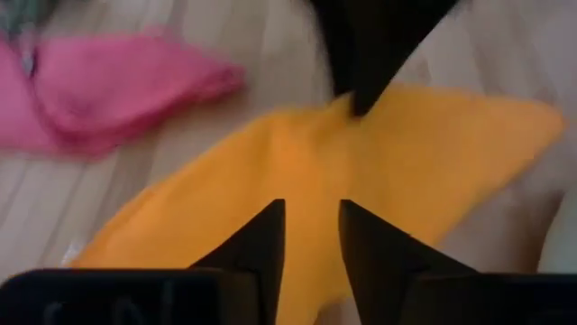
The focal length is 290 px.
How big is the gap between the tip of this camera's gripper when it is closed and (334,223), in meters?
0.073

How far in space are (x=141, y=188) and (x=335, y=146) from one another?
132mm

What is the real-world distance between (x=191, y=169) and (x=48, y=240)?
9.4 centimetres

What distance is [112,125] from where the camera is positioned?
0.211m

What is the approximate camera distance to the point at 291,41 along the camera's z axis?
0.245m

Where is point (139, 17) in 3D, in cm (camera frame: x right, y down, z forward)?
(-13.8, -13.4, 26.2)

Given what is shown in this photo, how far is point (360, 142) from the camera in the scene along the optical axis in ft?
0.665

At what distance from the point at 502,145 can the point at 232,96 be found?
7.70 inches

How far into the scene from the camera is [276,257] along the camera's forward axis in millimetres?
84

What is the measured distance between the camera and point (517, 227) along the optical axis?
17.4cm

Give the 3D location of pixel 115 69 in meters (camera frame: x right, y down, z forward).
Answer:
(-0.142, -0.078, 0.234)

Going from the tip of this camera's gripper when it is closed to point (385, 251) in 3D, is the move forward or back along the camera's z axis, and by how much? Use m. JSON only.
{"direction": "back", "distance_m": 0.040}

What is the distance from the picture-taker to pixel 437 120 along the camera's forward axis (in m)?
0.208

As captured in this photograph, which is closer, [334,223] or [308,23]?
[334,223]

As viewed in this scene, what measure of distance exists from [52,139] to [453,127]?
286mm

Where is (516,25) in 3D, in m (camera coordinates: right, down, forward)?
(0.196, -0.121, 0.251)

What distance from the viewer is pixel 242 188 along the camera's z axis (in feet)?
0.624

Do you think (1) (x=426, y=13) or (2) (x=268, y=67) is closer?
(1) (x=426, y=13)

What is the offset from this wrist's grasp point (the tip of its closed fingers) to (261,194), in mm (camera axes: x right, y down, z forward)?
(-29, 0, 79)

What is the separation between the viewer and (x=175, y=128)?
209 mm

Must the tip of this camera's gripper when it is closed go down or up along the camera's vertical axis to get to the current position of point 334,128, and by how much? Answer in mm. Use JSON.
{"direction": "up", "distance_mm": 44}

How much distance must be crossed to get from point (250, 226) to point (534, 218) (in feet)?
0.616

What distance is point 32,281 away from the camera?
3.4 centimetres
